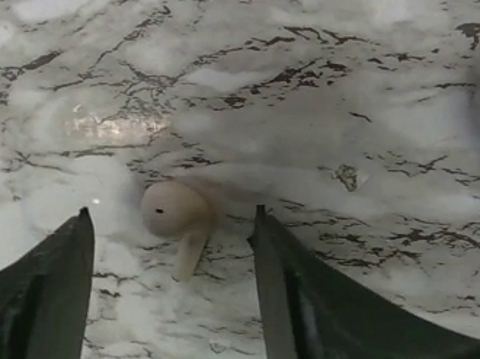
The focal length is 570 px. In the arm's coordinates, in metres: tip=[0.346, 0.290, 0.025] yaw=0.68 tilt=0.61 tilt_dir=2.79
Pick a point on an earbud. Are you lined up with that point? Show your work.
Earbud: at (175, 210)
Going straight down, the gripper lands at: (179, 223)
Offset right in the image ≈ -0.001 m
Offset up in the image ≈ 0.003 m
Image right, in the arm's axes = (cos(yaw), sin(yaw)) = (cos(0.68), sin(0.68)) = (0.778, 0.629)
Image up, in the arm's axes = (-sin(yaw), cos(yaw)) = (-0.629, 0.778)
Move = offset right × image right + offset up × image up = -0.001 × (0.778, 0.629) + 0.003 × (-0.629, 0.778) = (-0.003, 0.002) m
Target = tip + move = (0.346, 0.290) + (-0.003, 0.002) = (0.343, 0.292) m
Distance to move = √((-0.003)² + 0.002²) = 0.004 m
Lined up (within 0.02 m)? 0.004 < 0.02, so yes
